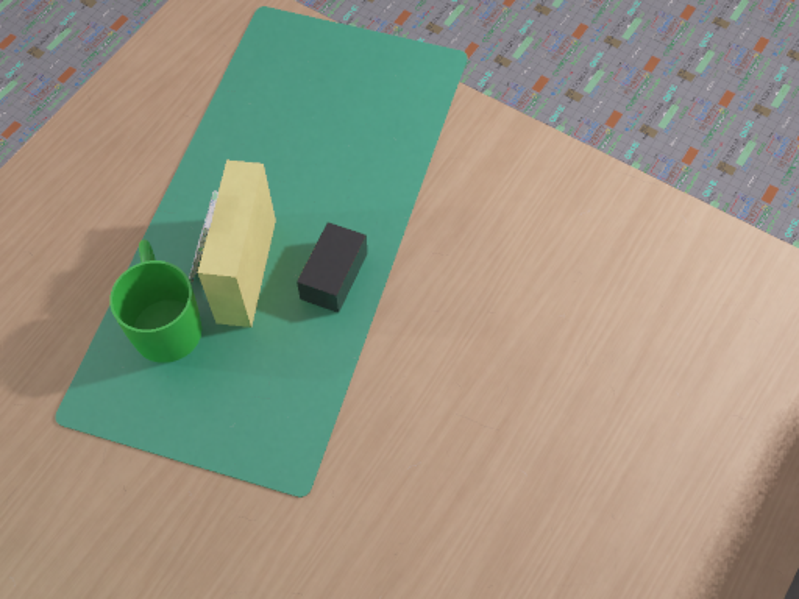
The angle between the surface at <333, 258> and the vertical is 90°.
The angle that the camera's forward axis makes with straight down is 28°.
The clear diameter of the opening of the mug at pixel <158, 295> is 2.8 inches.
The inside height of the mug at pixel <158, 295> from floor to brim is 2.7 inches.
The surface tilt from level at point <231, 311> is 90°.
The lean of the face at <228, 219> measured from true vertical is 90°.
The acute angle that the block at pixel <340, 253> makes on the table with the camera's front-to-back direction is 24°.
